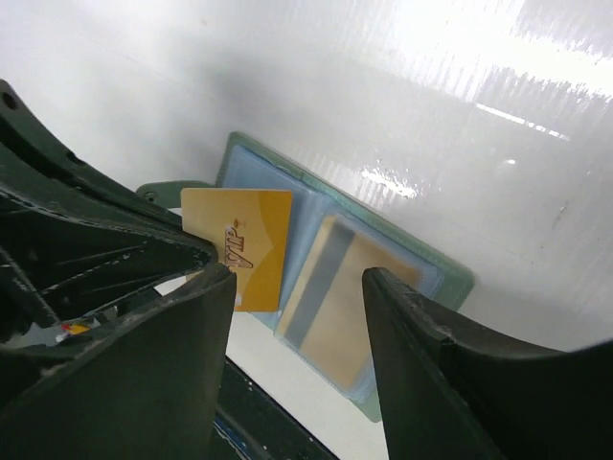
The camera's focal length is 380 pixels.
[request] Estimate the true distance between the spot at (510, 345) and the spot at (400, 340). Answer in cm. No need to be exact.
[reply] 3 centimetres.
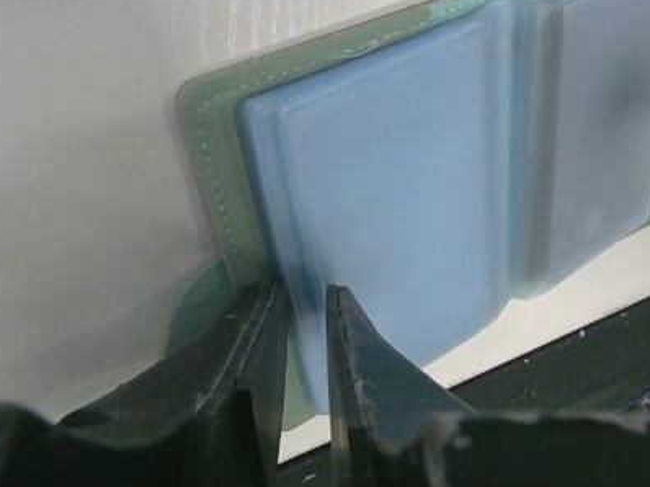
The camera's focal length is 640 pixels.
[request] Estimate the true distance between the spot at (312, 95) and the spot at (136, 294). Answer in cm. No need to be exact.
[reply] 6 centimetres.
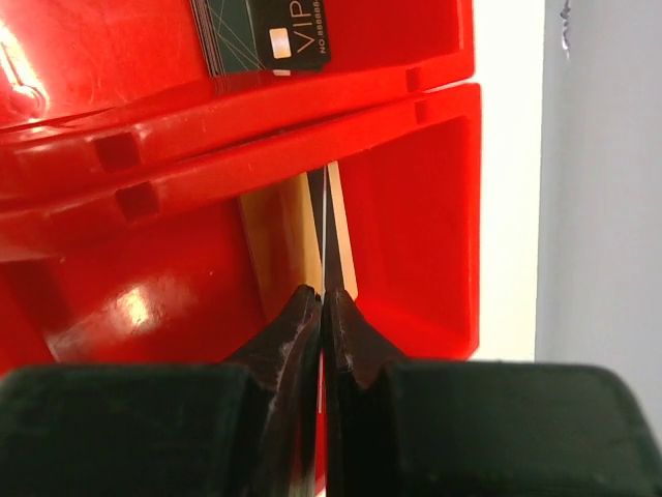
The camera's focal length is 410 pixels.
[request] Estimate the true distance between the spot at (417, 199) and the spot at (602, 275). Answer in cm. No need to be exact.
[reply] 32 centimetres.
